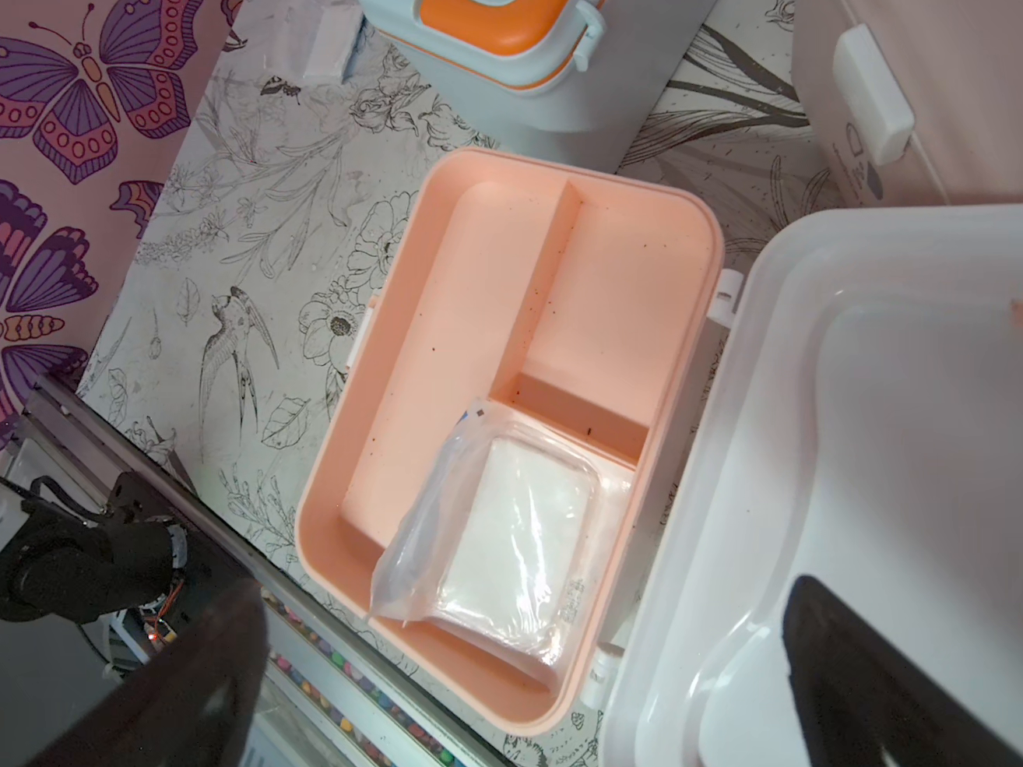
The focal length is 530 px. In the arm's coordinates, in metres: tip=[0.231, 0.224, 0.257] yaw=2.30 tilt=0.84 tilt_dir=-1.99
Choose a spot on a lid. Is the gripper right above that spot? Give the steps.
Lid: pixel (885, 489)
Where the gripper would land: (655, 542)
Error right in the image ≈ 0.077 m
Error up in the image ≈ 0.018 m
Image right, in the arm's axes = (cos(yaw), sin(yaw)) = (cos(2.30), sin(2.30)) = (-0.666, 0.746)
Image up, in the arm's axes = (-sin(yaw), cos(yaw)) = (-0.746, -0.666)
Move = error right * image right + error up * image up = 0.077 * (-0.666, 0.746) + 0.018 * (-0.746, -0.666) = (-0.065, 0.045) m
New position = tip + move = (0.231, 0.224) + (-0.065, 0.045) = (0.166, 0.269) m
Distance to move = sqrt((-0.065)^2 + 0.045^2) = 0.079 m
Lined up (within 0.02 m)? 0.079 >= 0.02, so no
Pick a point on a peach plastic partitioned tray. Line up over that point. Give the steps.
Peach plastic partitioned tray: pixel (553, 275)
Where the gripper would land: (655, 542)
Error right in the image ≈ -0.045 m
Error up in the image ≈ 0.113 m
Image right, in the arm's axes = (cos(yaw), sin(yaw)) = (cos(2.30), sin(2.30)) = (-0.666, 0.746)
Image up, in the arm's axes = (-sin(yaw), cos(yaw)) = (-0.746, -0.666)
Move = error right * image right + error up * image up = -0.045 * (-0.666, 0.746) + 0.113 * (-0.746, -0.666) = (-0.054, -0.109) m
New position = tip + move = (0.231, 0.224) + (-0.054, -0.109) = (0.177, 0.115) m
Distance to move = sqrt((-0.054)^2 + (-0.109)^2) = 0.122 m
Lined up to begin with (within 0.02 m)? 0.122 >= 0.02, so no
